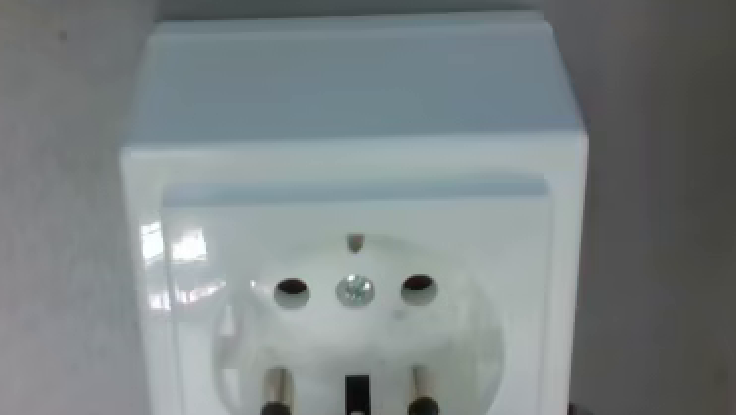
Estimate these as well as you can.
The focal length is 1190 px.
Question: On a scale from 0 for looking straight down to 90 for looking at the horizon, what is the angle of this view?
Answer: 28°

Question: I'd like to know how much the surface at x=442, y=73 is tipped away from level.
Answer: 90°

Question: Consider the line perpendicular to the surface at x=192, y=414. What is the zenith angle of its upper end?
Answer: 11°

